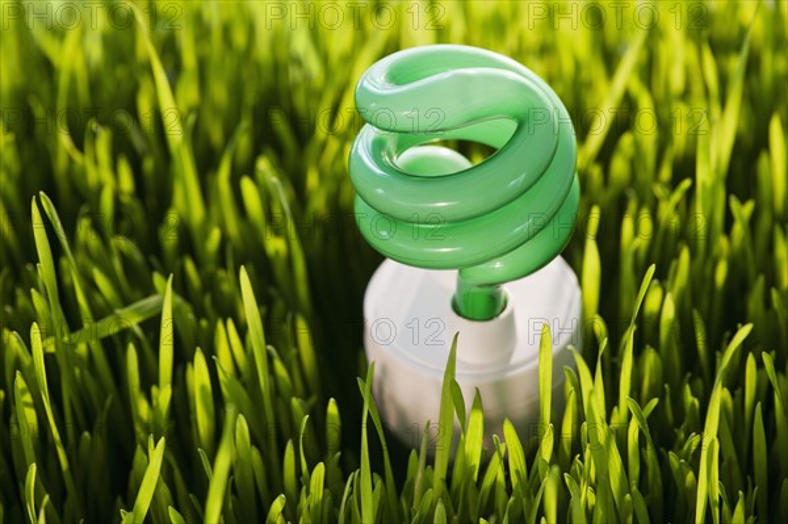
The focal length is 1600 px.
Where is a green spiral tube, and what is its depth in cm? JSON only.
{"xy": [447, 184], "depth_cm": 33.3}
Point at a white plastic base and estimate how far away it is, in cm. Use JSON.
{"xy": [480, 347], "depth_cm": 36.5}
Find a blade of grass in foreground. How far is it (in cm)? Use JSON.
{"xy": [444, 426], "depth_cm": 33.5}
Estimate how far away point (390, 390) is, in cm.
37.6
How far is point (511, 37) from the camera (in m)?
0.48
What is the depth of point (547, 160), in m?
0.33
